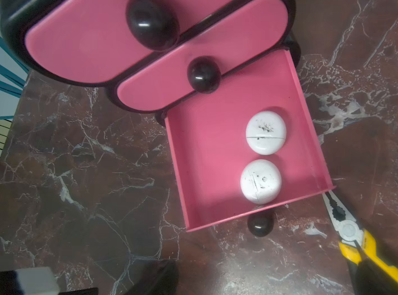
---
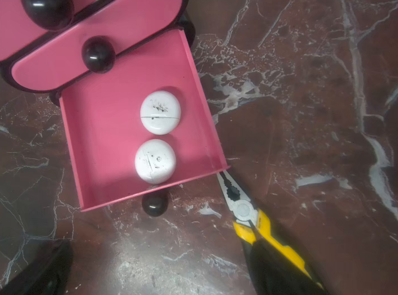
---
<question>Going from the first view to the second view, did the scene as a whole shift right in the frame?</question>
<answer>no</answer>
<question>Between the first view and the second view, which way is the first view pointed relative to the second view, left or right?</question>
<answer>left</answer>
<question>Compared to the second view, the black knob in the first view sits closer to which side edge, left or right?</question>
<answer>right</answer>
